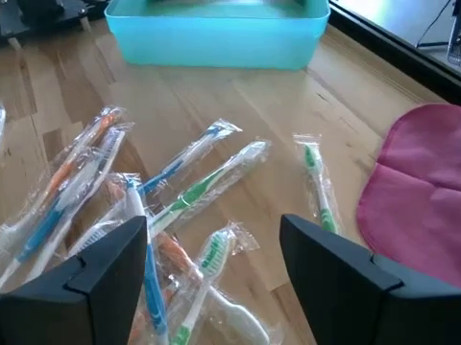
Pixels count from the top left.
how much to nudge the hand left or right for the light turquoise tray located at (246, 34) 5.1 centimetres to the right.
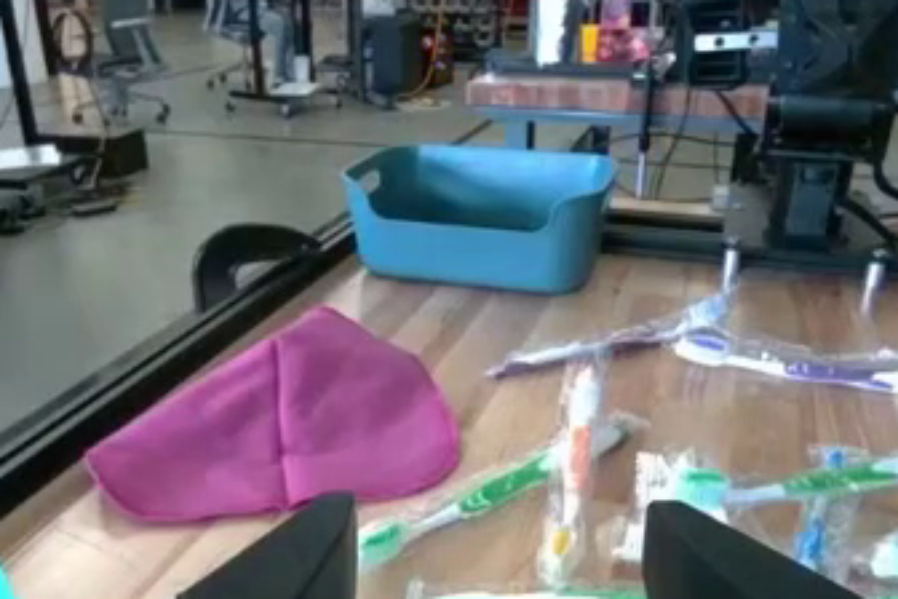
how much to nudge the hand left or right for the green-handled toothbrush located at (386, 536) 2.8 centimetres to the left.
